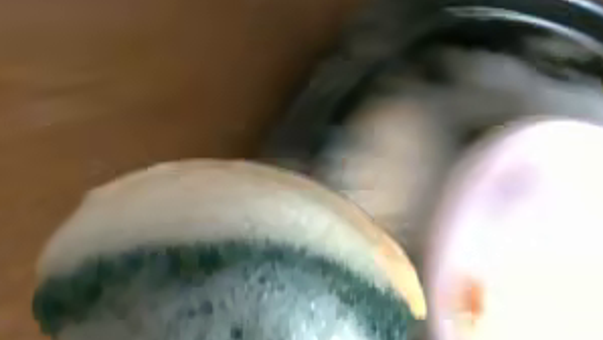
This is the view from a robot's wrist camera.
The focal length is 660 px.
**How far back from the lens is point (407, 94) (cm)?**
34.0 cm

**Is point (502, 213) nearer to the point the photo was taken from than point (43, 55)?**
nope

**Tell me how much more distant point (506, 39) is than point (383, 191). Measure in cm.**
5.2 cm

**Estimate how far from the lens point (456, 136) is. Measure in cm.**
34.8 cm

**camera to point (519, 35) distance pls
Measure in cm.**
38.0 cm

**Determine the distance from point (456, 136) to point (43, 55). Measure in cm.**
20.6 cm

